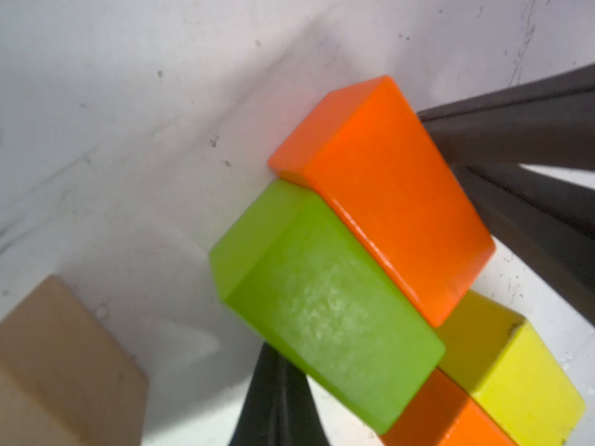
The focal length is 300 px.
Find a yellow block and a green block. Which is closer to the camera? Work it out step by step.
Yellow block: at (516, 381), depth ≈ 9.6 cm
Green block: at (328, 312), depth ≈ 6.8 cm
Comparison: 6.8 < 9.6
Answer: green block
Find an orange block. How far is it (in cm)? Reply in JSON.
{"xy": [392, 199], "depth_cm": 7.1}
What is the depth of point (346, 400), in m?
0.072
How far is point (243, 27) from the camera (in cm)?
8.3
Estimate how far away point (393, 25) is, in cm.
9.9
